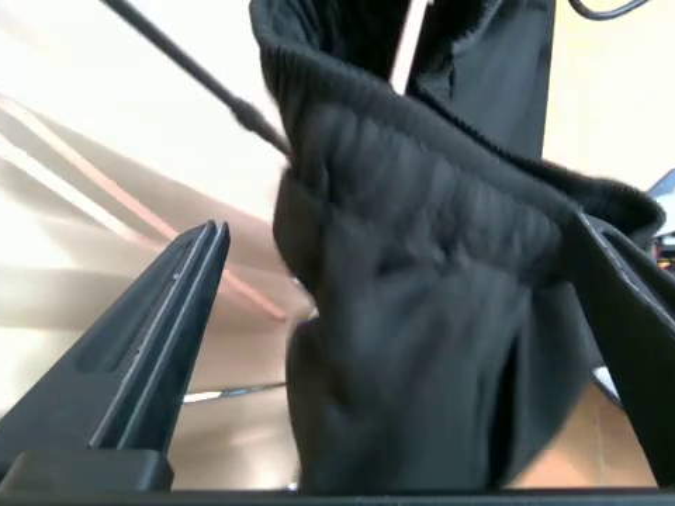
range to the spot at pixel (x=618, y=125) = 49.1 inches
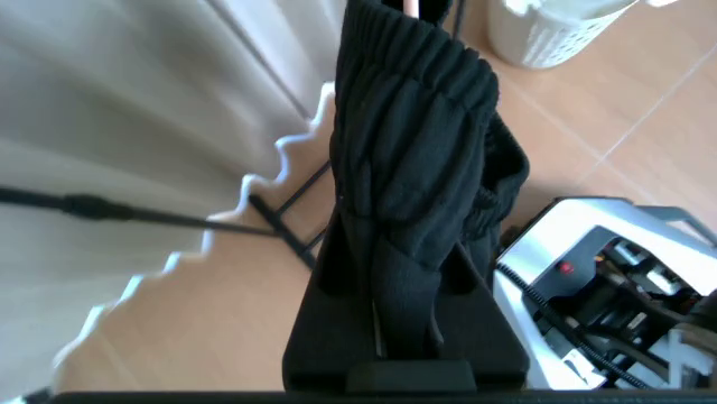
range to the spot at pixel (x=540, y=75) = 48.8 inches
